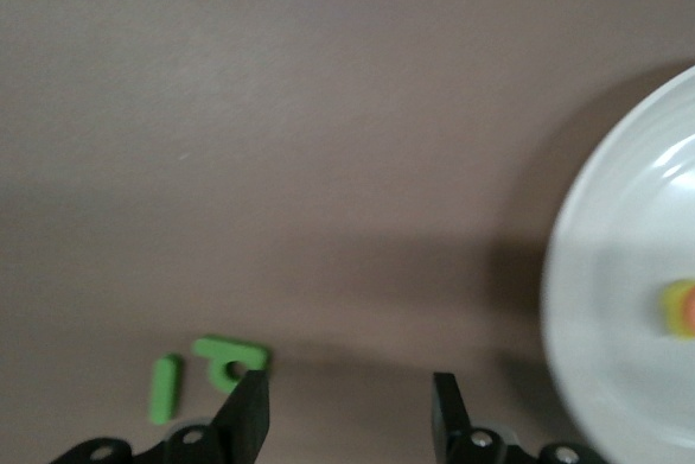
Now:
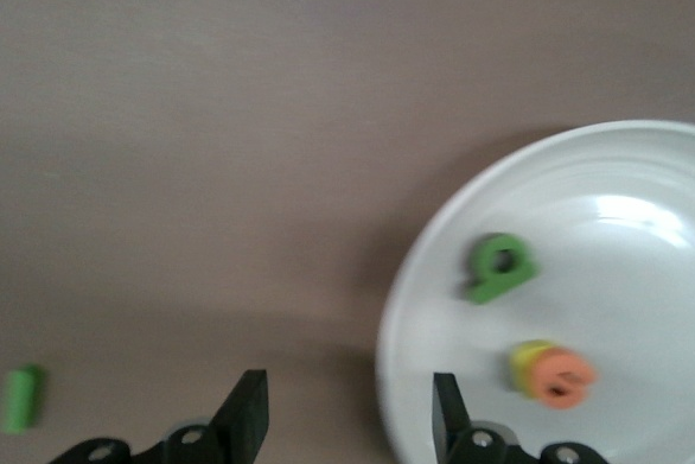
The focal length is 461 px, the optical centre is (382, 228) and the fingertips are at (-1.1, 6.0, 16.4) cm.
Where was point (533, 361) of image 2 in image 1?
[685, 300]
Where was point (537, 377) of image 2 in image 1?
[694, 315]
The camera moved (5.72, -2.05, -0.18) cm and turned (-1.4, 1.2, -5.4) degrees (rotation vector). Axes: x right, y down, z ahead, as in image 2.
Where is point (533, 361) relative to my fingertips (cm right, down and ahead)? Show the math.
Same point in image 1: (685, 300)
Lens distortion: small
Corrected for the turn = (685, 300) rotated by (1.4, -1.2, 5.4) degrees = (663, 315)
Shift in x = 663 - 533 = 130 px
Pixels from centre = 663 - 382 = 281 px
Depth = (focal length · move right - pixels from centre · move ahead) / shift = (461 · 5.72 - 281 · (-0.18)) / 130 = (2636.92 - (-50.58)) / 130 = 2687.5 / 130 = 20.7 cm
Right of the camera = (x - centre x) · depth / focal length = (533 - 382) · 20.7 / 461 = 6.8 cm
Down from the camera = (y - centre y) · depth / focal length = (361 - 228) · 20.7 / 461 = 6.0 cm
From the fingertips = (right, down, depth) - fingertips = (6.8, 6.0, 20.7) - (-1.1, 6.0, 16.4) = (7.9, 0.0, 4.3) cm
Between the fingers? no
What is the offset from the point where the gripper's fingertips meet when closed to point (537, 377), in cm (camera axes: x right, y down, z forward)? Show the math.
Same point in image 1: (694, 315)
Lens distortion: small
Corrected for the turn = (694, 315) rotated by (1.4, -1.2, 5.4) degrees = (670, 330)
Shift in x = 670 - 537 = 133 px
Pixels from centre = 670 - 382 = 288 px
Depth = (focal length · move right - pixels from centre · move ahead) / shift = (461 · 5.72 - 288 · (-0.18)) / 133 = (2636.92 - (-51.84)) / 133 = 2688.76 / 133 = 20.2 cm
Right of the camera = (x - centre x) · depth / focal length = (537 - 382) · 20.2 / 461 = 6.8 cm
Down from the camera = (y - centre y) · depth / focal length = (377 - 228) · 20.2 / 461 = 6.5 cm
From the fingertips = (right, down, depth) - fingertips = (6.8, 6.5, 20.2) - (-1.1, 6.0, 16.4) = (7.9, 0.5, 3.8) cm
Between the fingers? no
